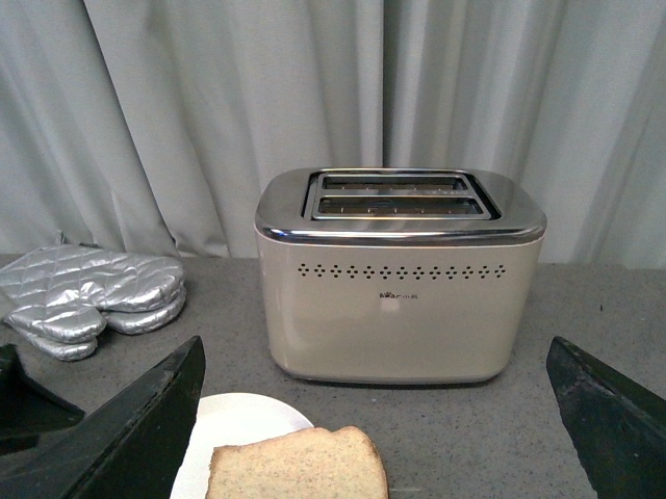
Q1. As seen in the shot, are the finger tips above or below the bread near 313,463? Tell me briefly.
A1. The finger tips appear above the bread near 313,463 in the shot.

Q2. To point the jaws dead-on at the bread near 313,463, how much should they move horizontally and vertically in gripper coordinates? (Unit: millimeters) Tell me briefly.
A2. Move 23 mm left and 224 mm down.

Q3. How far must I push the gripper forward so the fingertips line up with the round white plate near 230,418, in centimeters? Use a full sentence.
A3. The along-axis distance from the fingertips to the round white plate near 230,418 works out to 17 cm.

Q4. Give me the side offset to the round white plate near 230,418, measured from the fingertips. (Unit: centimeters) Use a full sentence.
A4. I need to move sideways to line up with the round white plate near 230,418, and the move is 10 cm left.

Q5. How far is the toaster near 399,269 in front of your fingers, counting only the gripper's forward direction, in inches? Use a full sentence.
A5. Measured along the approach axis, the fingertips are short of the toaster near 399,269 by 8 in.

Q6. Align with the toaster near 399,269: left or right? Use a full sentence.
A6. To bring the tool in line with the toaster near 399,269, nudge it right.

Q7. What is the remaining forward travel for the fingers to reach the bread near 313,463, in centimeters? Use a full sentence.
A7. The forward distance from the fingertips along the gripper's pointing direction to the bread near 313,463 is 12 cm.

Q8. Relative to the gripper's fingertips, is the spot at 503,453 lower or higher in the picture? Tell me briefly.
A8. The spot at 503,453 is lower in the picture.

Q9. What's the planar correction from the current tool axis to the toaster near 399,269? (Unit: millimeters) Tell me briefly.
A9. Move the gripper 43 mm right and 105 mm down.

